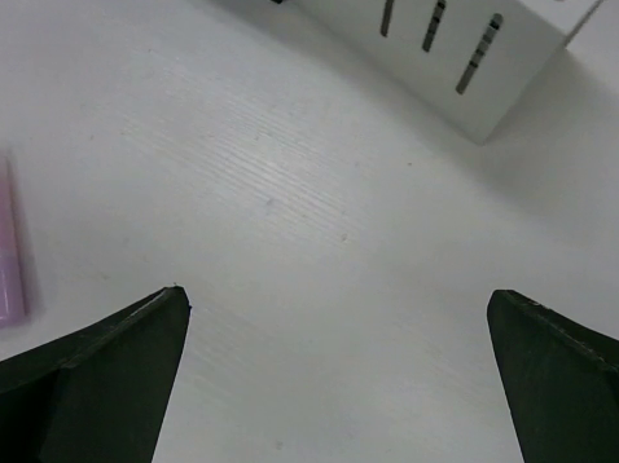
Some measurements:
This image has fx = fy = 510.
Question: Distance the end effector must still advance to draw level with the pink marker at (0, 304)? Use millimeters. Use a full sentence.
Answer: Ignoring sideways offset, the pink marker at (0, 304) is ahead of the fingertips along the gripper's axis by 75mm.

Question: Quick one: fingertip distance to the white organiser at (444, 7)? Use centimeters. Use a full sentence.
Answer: The distance from the fingertips to the white organiser at (444, 7) is 19.1cm.

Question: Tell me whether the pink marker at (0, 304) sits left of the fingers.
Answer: Yep

